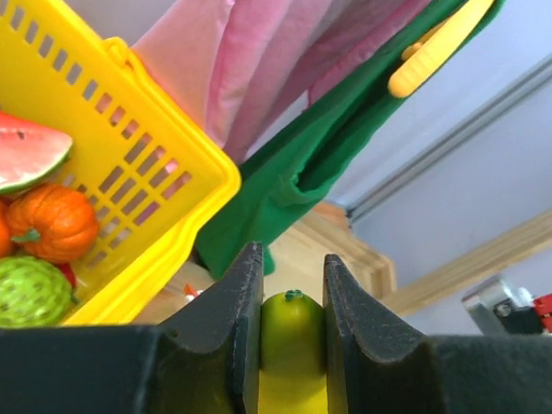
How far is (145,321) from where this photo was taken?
498mm

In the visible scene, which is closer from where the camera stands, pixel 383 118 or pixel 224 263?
pixel 383 118

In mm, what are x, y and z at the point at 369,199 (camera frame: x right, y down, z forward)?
(207, -15, 927)

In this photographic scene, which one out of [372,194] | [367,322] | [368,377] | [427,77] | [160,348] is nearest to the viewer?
[160,348]

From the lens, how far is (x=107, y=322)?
0.227 meters

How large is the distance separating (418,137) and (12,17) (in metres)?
0.666

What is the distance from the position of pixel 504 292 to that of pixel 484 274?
18.88 inches

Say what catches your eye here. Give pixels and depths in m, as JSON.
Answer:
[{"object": "curved yellow toy banana", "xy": [292, 357], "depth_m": 0.113}]

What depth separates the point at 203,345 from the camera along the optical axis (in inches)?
2.72

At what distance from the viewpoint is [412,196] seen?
2.817 feet

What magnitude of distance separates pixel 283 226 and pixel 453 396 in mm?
352

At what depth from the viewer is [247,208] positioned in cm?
41.4

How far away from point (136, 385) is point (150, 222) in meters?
0.380

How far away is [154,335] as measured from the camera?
0.040 meters

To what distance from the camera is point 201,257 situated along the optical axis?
521 millimetres

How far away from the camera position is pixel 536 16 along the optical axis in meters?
0.621

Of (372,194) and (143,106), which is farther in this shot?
(372,194)

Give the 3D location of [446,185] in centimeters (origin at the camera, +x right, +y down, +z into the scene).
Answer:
(33.3, -4.1, 80.3)
